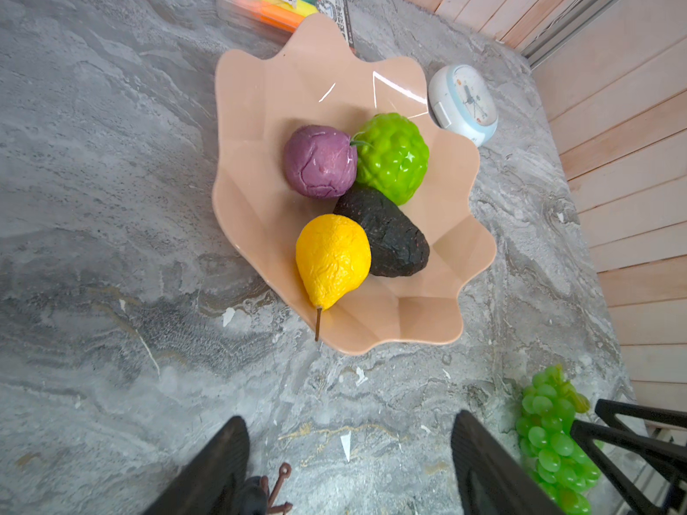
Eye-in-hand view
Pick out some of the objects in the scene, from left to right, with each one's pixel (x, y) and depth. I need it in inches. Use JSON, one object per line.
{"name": "pink scalloped bowl", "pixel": [316, 78], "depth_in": 9.7}
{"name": "purple round fruit", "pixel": [320, 162], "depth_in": 8.3}
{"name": "green bumpy fruit", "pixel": [393, 155], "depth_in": 9.0}
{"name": "black avocado", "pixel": [398, 248], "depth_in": 9.1}
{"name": "white alarm clock", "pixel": [460, 101], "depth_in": 14.1}

